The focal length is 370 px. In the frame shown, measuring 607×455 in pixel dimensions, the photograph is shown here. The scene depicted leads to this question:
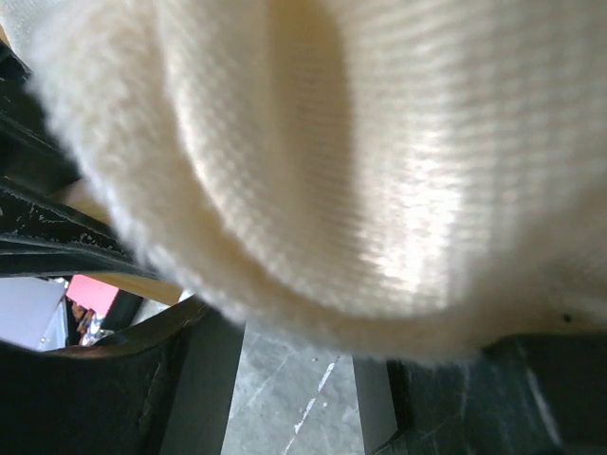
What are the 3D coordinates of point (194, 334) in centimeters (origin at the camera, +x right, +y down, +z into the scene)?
(-2.6, 2.4, 8.2)

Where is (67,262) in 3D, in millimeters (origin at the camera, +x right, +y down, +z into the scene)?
(-84, 13, 127)

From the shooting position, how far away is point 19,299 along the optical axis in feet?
1.961

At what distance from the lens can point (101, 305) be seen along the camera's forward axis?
416 millimetres

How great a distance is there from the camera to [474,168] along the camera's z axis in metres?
0.043

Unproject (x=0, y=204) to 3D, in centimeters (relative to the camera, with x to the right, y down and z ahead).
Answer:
(-7.4, -0.5, 8.8)

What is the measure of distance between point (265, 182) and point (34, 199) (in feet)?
0.246

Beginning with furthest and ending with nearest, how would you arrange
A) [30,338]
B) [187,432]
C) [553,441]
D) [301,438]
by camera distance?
[30,338] → [301,438] → [187,432] → [553,441]

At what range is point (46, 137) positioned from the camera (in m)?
0.095

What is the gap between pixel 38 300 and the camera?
0.613m

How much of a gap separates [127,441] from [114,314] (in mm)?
385

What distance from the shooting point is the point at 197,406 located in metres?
0.084

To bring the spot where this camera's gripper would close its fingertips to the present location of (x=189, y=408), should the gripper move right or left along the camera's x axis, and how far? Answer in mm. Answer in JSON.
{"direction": "left", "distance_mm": 21}

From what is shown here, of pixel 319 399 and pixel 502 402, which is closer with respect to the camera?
pixel 502 402

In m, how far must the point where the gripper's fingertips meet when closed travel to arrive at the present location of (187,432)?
0.078

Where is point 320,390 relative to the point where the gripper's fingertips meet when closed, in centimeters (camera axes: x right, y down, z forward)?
(1.0, 7.2, 5.5)

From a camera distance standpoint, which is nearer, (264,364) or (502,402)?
(502,402)

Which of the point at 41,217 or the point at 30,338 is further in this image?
the point at 30,338

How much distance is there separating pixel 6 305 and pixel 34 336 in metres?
0.075

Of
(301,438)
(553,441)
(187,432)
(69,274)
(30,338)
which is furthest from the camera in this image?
(30,338)

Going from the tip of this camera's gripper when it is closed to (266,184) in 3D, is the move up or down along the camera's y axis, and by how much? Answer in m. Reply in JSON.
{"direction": "up", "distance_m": 0.024}

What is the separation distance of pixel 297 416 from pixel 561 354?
204 millimetres

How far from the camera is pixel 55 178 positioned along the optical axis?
0.098 meters

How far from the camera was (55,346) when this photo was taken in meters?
0.567

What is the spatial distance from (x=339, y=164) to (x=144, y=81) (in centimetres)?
3.0

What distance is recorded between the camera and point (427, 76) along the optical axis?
0.143ft
